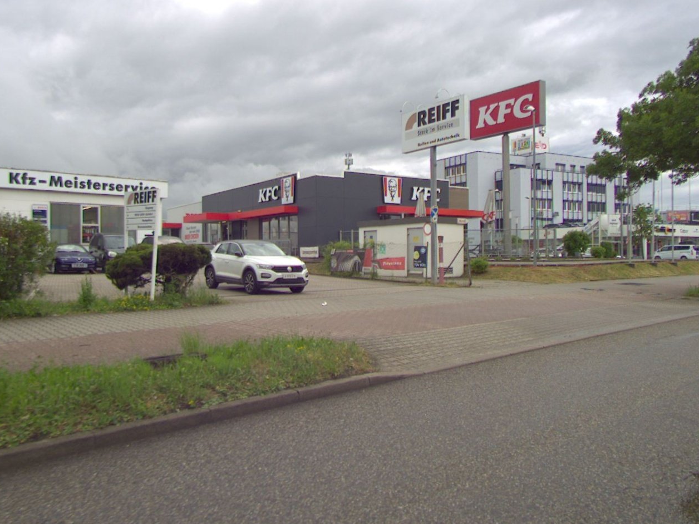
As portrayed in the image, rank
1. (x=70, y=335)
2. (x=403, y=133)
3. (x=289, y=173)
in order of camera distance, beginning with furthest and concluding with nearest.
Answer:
(x=289, y=173) > (x=403, y=133) > (x=70, y=335)

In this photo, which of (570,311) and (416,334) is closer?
(416,334)

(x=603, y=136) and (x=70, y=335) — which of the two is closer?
(x=70, y=335)

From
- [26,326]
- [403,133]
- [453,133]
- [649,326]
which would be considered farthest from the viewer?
[403,133]

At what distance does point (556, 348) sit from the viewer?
345 inches

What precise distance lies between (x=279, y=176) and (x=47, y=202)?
17.3m

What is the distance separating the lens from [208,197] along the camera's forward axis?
49.1 meters

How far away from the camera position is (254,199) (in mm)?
42137

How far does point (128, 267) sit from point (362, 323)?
17.4 feet

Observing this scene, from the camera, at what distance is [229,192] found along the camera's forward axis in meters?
45.4

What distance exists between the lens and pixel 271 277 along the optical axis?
15.1 meters

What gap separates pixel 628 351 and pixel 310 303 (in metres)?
6.44

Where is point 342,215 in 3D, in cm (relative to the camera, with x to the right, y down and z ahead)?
(-51, -296, 3683)

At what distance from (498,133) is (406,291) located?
30.6 metres

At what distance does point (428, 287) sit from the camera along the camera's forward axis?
18.2 meters

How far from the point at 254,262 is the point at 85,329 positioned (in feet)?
24.0

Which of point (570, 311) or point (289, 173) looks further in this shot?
point (289, 173)

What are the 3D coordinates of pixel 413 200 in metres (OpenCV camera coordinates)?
(4.54, -4.30, 40.78)

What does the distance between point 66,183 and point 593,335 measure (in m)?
24.0

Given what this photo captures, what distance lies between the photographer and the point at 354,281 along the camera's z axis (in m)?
21.4

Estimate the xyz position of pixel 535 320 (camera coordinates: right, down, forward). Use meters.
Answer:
(3.59, 1.10, 11.38)

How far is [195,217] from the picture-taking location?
44.4 metres

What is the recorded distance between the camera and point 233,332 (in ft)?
27.6
